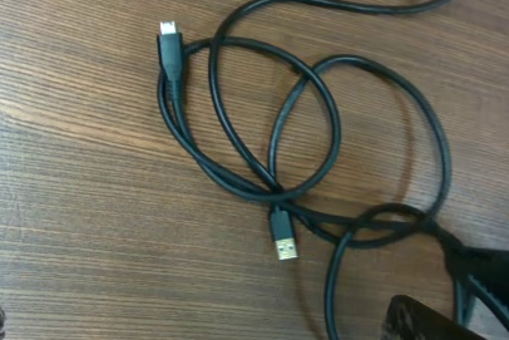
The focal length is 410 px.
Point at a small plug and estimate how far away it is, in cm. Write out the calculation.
Pixel: (282, 227)
Opposite edges: (278, 208), (288, 258)
Apparent size = √((288 − 278)² + (258 − 208)²) = 51 px
Actual size ≈ 3.3 cm
Depth = focal length × actual size ÷ apparent size = 410 × 3.3 ÷ 51 = 26.5 cm
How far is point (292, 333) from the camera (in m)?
0.268
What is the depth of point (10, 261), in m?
0.229
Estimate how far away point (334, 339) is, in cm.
27.0
